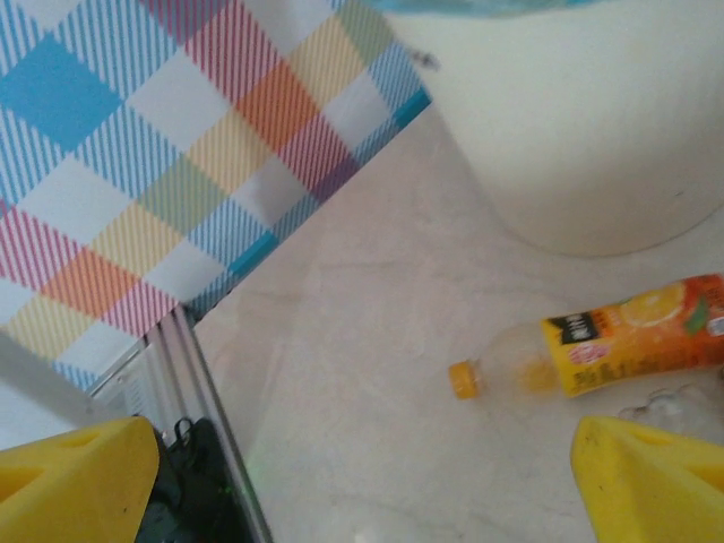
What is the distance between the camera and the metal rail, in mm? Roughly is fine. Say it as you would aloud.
Five hundred twenty-seven millimetres.
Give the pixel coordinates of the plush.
Not in the image.
